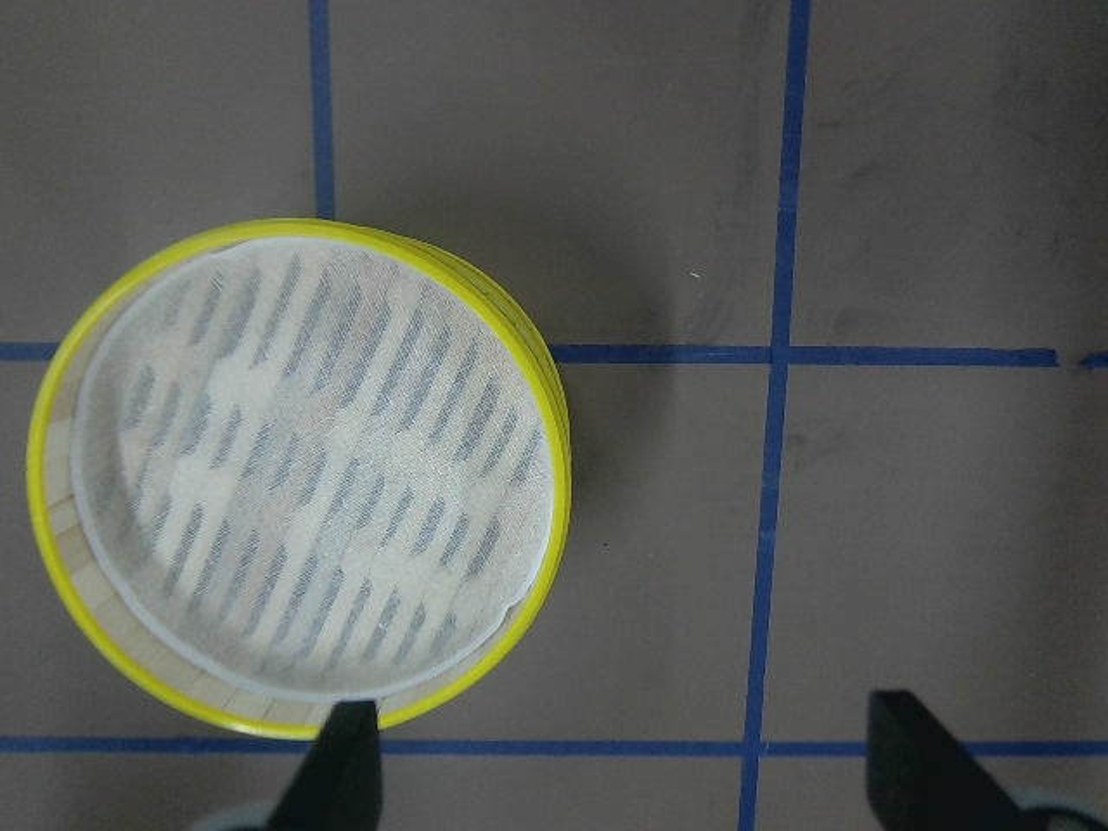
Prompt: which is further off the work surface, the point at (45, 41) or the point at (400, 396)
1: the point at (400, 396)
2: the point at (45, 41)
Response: 1

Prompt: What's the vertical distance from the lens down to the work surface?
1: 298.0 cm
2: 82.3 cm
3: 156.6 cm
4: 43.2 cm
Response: 4

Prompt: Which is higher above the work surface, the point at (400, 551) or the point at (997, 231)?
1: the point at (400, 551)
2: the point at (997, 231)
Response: 1

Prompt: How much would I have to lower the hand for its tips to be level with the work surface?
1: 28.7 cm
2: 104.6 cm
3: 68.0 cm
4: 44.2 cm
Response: 1

